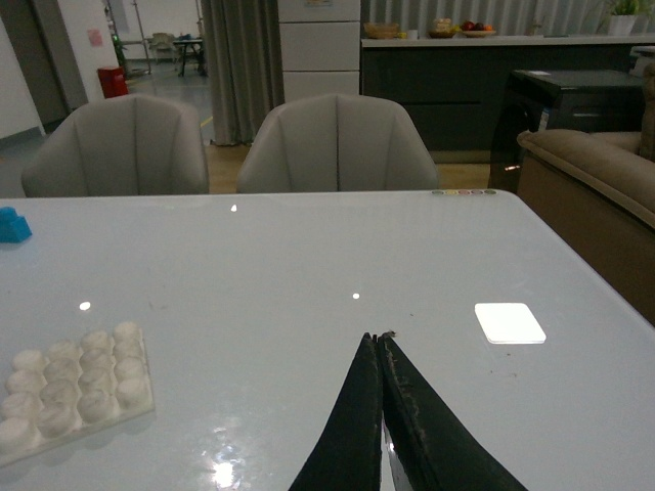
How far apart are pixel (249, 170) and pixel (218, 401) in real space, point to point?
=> I get 60.6 centimetres.
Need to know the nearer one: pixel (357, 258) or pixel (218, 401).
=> Pixel (218, 401) sits closer.
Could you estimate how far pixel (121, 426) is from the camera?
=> It's roughly 38.5 centimetres from the lens.
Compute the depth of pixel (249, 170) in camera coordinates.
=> About 91.4 centimetres from the camera.
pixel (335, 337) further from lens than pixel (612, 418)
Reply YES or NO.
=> YES.
